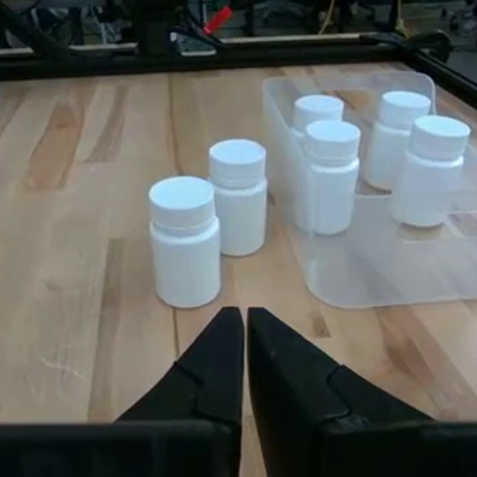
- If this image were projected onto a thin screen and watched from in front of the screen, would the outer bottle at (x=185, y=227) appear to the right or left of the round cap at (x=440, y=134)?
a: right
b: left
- b
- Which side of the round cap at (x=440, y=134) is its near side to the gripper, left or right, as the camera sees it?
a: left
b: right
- a
